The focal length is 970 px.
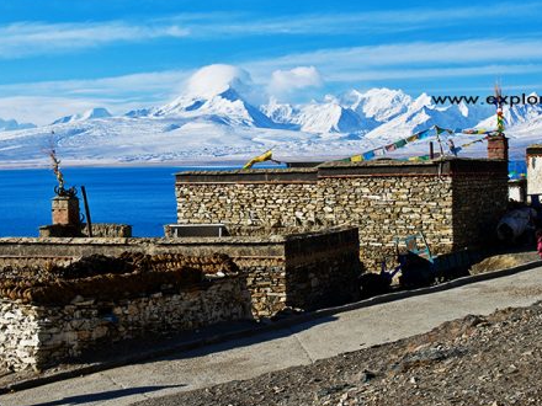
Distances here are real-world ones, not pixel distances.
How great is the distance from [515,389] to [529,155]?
31.2m

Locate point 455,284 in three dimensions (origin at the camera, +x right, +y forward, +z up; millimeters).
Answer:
(4152, 21852, -1847)

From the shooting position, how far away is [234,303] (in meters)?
18.8

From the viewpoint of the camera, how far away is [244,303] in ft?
62.4

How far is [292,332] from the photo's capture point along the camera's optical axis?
18093 millimetres

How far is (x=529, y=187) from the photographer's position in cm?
4062

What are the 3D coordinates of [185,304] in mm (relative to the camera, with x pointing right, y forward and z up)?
(-1559, 17771, -1852)

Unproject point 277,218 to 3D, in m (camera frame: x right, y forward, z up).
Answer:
(0.22, 31.24, -0.49)

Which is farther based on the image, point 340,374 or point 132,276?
point 132,276

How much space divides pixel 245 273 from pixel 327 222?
9.27 m

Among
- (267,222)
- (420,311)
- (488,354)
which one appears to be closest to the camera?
(488,354)

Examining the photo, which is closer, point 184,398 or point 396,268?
point 184,398

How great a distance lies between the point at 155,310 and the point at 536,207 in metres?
18.7

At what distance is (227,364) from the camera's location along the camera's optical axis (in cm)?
1593

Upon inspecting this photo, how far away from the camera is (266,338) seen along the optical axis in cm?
1773

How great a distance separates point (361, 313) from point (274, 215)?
12.2 m

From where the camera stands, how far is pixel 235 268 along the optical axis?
1909cm

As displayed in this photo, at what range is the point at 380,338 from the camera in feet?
55.6

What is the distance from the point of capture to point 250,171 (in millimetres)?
31358

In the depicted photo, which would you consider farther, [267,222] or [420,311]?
[267,222]

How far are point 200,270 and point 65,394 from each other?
13.7 feet

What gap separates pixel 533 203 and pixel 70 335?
71.9 feet

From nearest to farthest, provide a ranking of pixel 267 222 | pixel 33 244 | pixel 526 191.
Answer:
1. pixel 33 244
2. pixel 267 222
3. pixel 526 191
